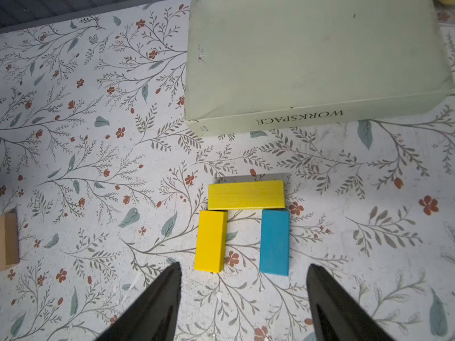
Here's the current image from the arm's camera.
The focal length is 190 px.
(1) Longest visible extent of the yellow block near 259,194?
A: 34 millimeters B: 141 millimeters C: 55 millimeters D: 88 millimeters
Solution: D
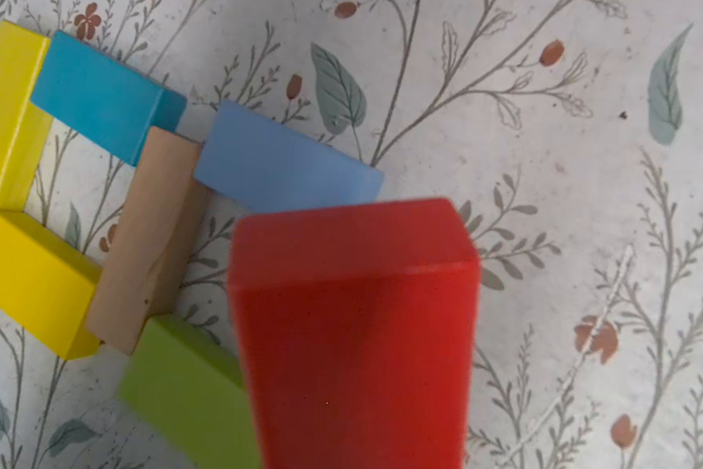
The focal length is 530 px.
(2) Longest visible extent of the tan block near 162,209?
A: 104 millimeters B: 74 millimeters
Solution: B
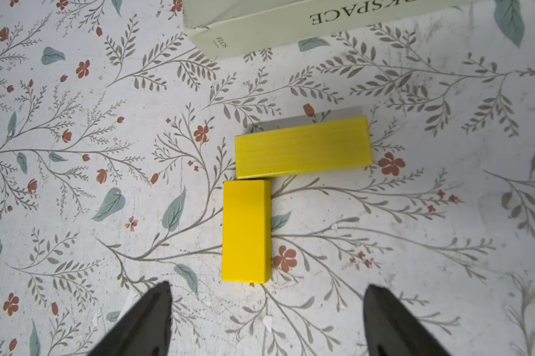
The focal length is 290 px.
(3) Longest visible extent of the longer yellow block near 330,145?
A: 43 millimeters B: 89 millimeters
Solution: B
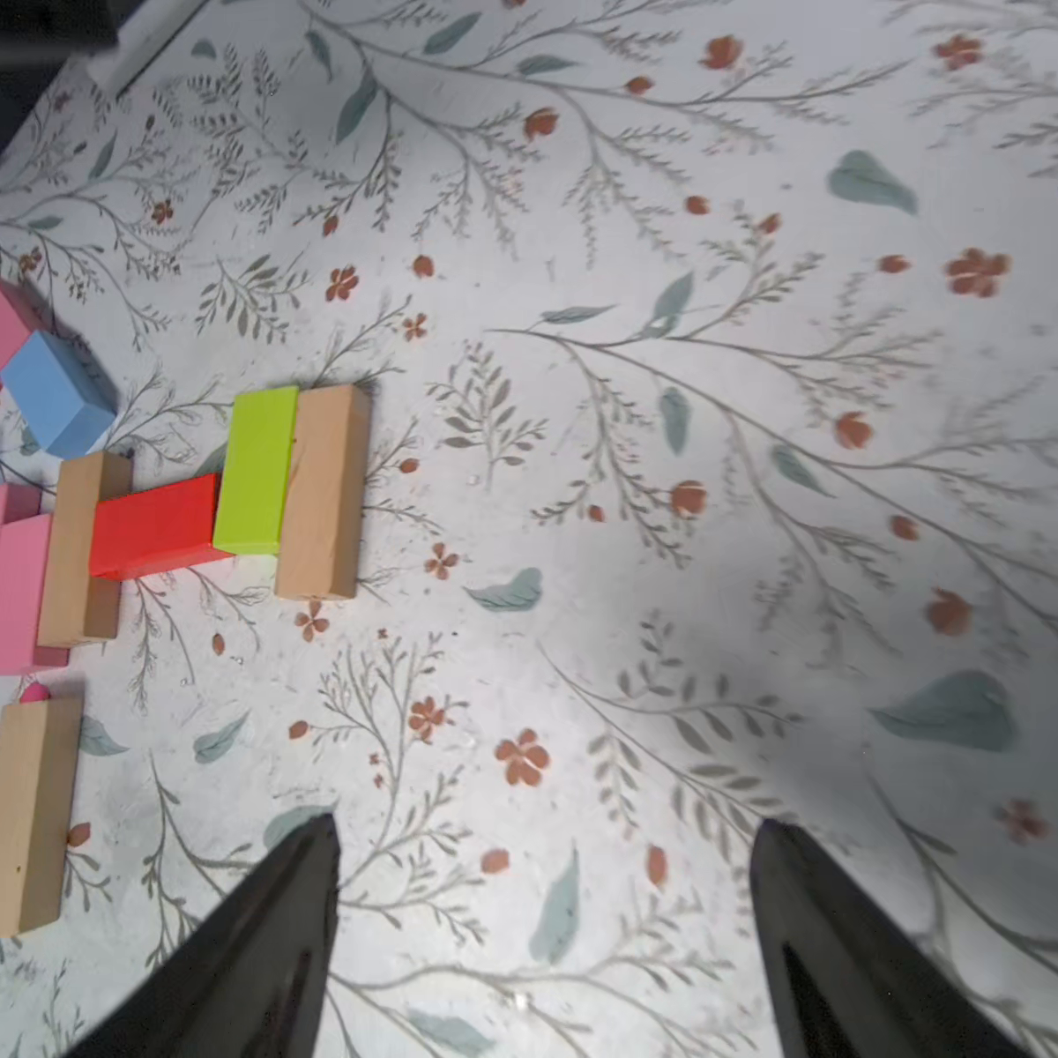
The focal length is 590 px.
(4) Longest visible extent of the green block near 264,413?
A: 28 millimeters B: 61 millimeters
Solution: B
